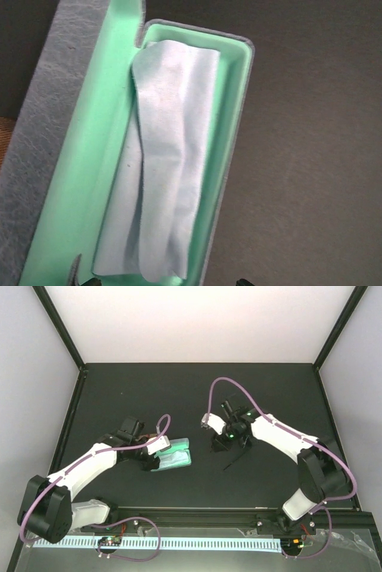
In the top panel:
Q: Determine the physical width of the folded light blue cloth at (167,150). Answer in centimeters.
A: about 4.7 centimeters
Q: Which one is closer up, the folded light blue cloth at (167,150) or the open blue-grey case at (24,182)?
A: the open blue-grey case
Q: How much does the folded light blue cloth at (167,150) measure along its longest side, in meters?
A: about 0.130 meters
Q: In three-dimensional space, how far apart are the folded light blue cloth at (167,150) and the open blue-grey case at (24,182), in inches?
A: about 3.2 inches
